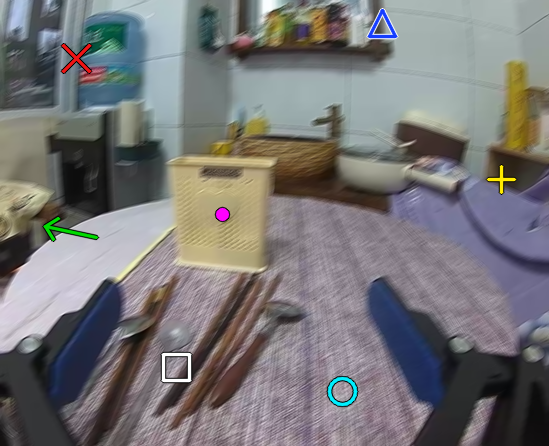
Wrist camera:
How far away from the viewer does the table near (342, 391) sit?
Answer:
22.9cm
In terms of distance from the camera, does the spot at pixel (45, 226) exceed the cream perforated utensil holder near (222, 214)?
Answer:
yes
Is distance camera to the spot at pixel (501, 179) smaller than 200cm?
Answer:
yes
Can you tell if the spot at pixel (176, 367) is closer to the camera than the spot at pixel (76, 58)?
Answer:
yes
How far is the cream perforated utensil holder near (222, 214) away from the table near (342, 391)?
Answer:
26.9cm
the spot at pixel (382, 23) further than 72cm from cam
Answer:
yes
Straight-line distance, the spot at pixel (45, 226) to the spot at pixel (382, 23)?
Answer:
148.6cm
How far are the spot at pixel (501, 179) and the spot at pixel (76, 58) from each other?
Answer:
202.0cm
